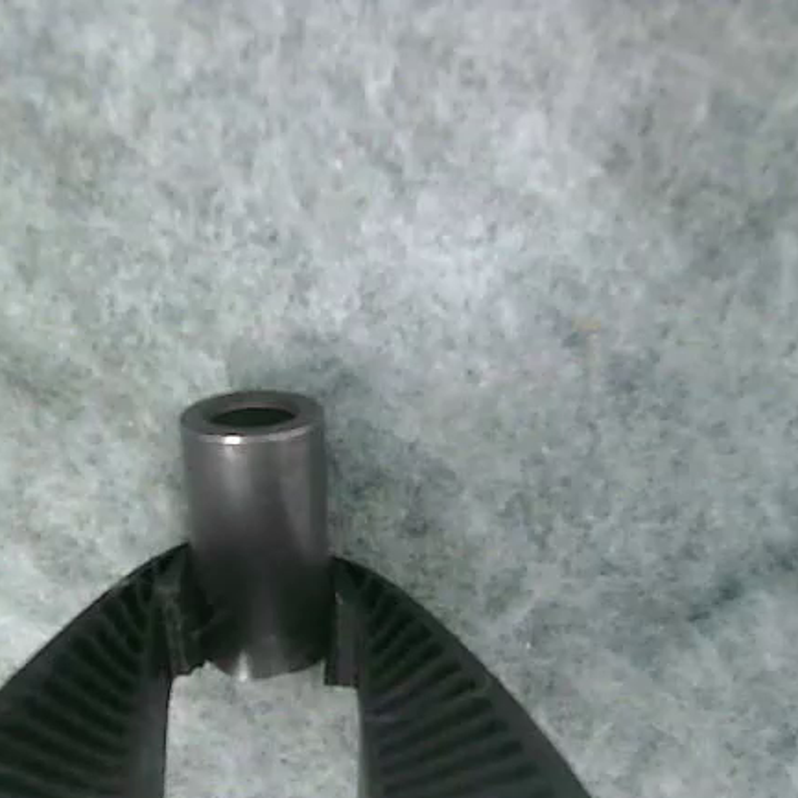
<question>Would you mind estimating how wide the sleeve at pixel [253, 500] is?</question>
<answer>roughly 0.018 metres</answer>
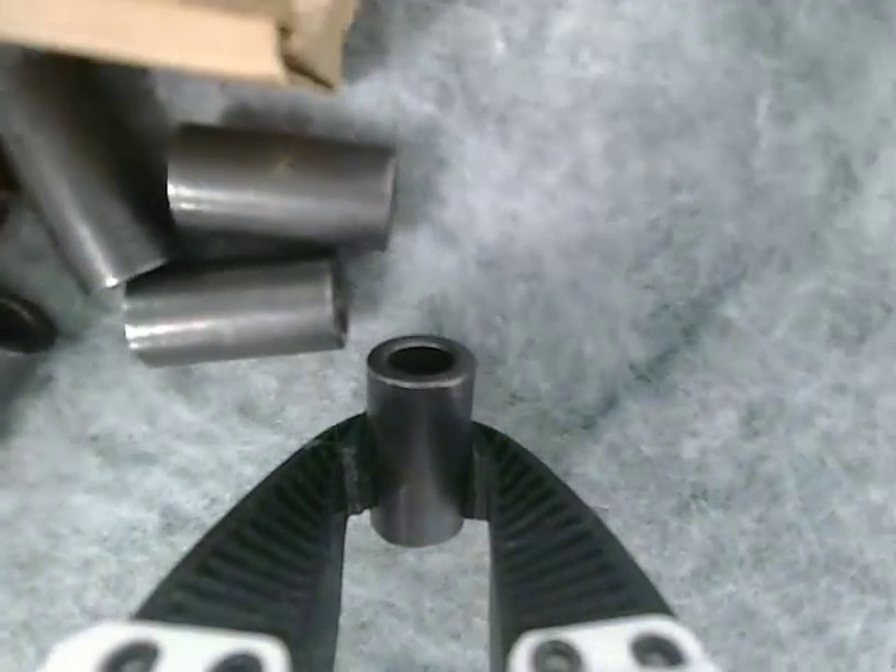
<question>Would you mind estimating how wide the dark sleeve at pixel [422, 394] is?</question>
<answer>roughly 0.016 metres</answer>
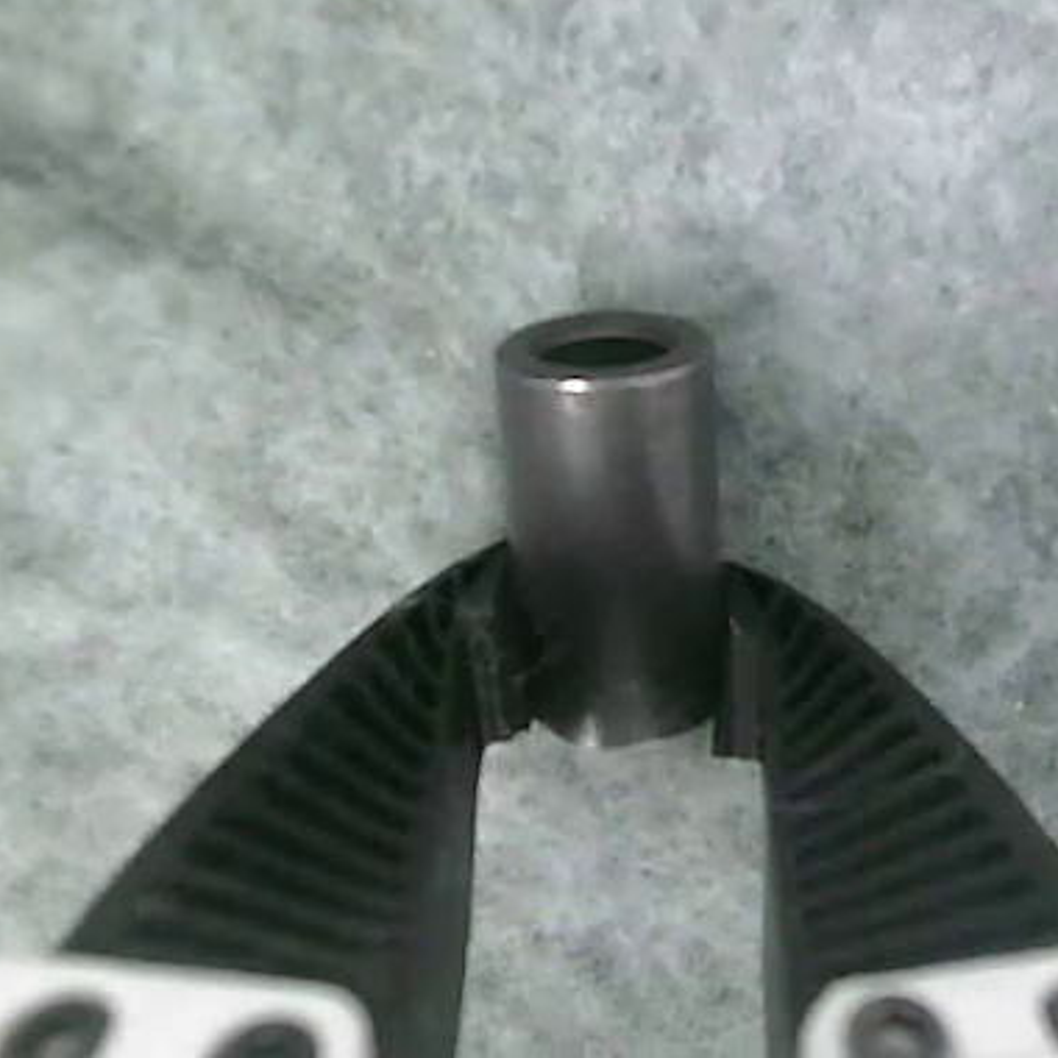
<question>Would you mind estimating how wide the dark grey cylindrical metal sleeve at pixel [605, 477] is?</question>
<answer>roughly 0.018 metres</answer>
